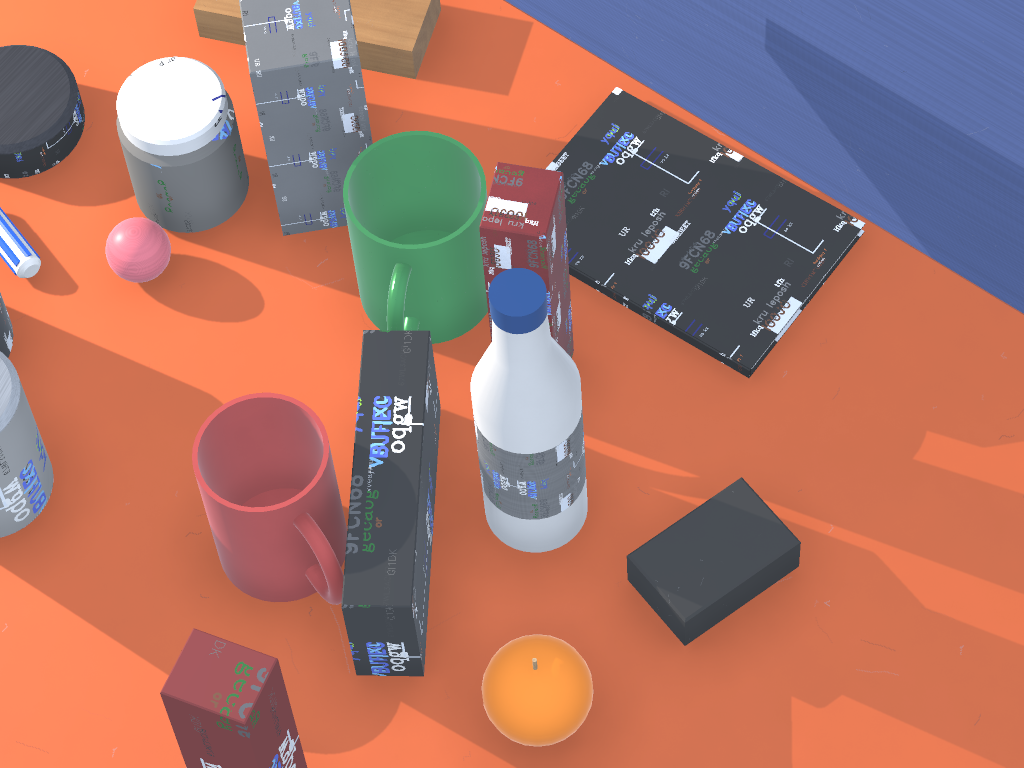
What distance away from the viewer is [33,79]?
184.1cm

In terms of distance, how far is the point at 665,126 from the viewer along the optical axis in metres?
1.830

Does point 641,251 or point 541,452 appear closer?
point 541,452

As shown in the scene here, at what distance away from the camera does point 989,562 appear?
167.2 cm

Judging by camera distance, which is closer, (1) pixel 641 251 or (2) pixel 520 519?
(2) pixel 520 519

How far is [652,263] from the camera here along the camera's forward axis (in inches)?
69.97

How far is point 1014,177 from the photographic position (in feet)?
7.114

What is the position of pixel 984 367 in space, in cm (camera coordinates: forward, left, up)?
(173.9, -28.1, 1.0)

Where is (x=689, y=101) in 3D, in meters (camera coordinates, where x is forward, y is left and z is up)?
(2.402, -0.146, 0.232)

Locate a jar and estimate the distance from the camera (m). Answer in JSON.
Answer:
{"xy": [182, 144], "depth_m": 1.737}

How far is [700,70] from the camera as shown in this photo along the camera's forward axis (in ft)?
7.727

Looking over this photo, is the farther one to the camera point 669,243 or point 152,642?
point 669,243

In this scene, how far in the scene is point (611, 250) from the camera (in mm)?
1784

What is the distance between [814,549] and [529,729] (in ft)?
0.689

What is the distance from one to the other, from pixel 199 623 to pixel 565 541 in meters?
0.215

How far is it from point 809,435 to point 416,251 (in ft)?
0.842

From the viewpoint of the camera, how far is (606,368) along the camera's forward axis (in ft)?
5.747

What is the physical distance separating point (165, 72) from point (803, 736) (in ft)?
1.806

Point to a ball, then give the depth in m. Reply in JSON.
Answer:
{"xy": [138, 249], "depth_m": 1.769}
